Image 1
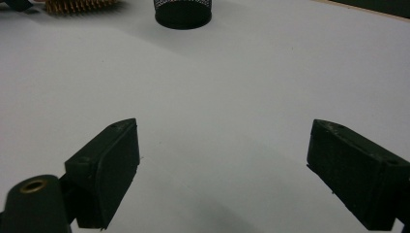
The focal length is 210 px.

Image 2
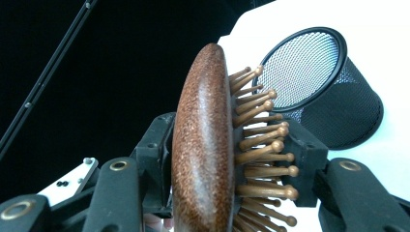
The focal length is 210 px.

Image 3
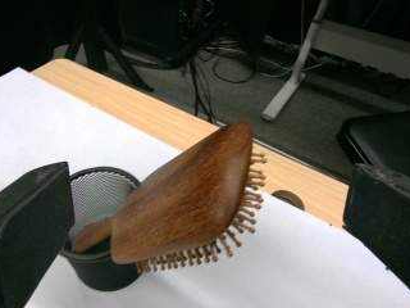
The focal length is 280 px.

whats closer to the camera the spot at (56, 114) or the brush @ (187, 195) The brush @ (187, 195)
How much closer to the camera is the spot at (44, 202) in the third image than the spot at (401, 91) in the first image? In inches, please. 5.7 in
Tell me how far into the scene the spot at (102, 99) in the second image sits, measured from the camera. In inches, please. About 45.3 in
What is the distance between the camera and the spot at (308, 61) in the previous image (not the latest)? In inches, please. About 8.4 in
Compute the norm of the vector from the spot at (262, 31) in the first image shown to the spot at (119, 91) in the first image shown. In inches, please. About 8.0 in
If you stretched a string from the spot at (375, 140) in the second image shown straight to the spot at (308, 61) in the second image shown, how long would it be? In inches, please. About 3.9 in
